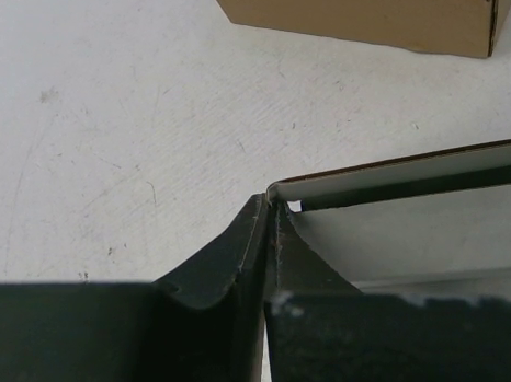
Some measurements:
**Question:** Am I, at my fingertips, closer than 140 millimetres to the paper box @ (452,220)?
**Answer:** yes

